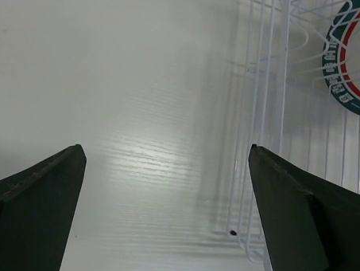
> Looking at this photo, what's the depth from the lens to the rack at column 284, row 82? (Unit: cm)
41 centimeters, roughly.
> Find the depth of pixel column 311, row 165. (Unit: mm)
Close to 421 millimeters.
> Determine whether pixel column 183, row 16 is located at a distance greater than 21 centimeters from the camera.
yep
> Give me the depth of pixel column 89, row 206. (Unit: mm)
Roughly 313 millimeters from the viewpoint.
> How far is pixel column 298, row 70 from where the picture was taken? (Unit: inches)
Maybe 17 inches.
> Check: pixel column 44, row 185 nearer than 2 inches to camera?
nope
